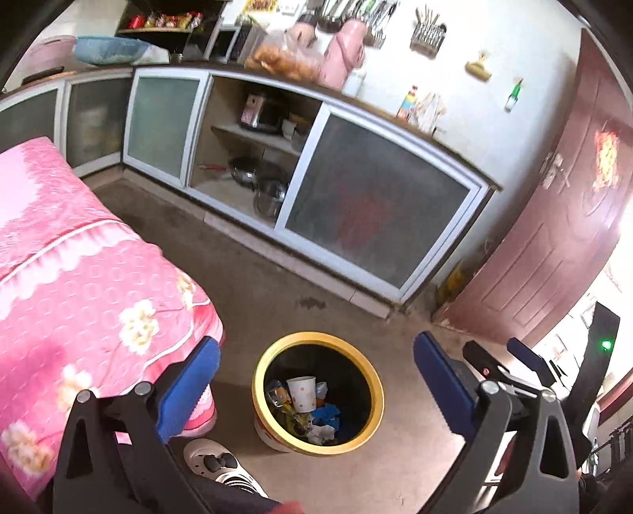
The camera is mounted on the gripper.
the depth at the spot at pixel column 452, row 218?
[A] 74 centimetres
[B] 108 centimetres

A

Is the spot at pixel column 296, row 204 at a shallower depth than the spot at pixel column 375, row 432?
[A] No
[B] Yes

A

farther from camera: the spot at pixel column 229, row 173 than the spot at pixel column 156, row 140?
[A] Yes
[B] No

A

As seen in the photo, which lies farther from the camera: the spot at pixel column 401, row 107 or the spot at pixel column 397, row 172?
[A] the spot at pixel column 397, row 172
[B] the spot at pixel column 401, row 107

B

